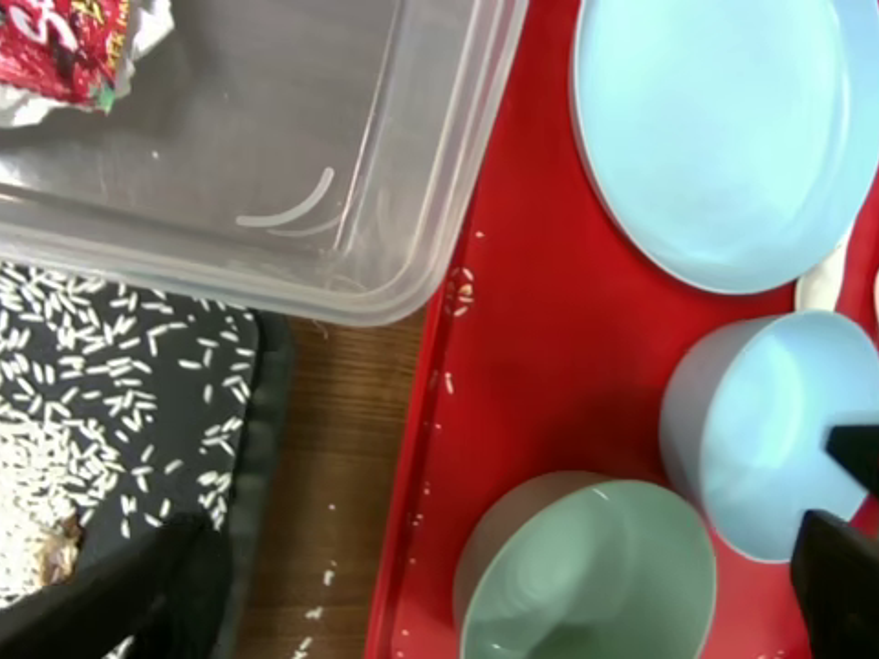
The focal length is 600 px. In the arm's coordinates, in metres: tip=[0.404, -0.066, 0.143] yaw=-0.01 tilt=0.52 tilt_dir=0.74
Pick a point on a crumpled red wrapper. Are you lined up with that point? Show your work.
Crumpled red wrapper: pixel (35, 44)
Going straight down, the gripper lands at: (358, 376)
Gap right in the image ≈ -0.089 m
Gap up in the image ≈ 0.102 m
Image right, in the arm's axes = (cos(yaw), sin(yaw)) = (cos(-0.01), sin(-0.01)) = (1.000, -0.010)
Image up, in the arm's axes = (-sin(yaw), cos(yaw)) = (0.010, 1.000)
Move = gap right * image right + gap up * image up = -0.089 * (1.000, -0.010) + 0.102 * (0.010, 1.000) = (-0.088, 0.103) m
New position = tip + move = (0.404, -0.066) + (-0.088, 0.103) = (0.316, 0.037) m
Distance to move = sqrt((-0.088)^2 + 0.103^2) = 0.135 m
Lined up (within 0.02 m)? 0.135 >= 0.02, so no
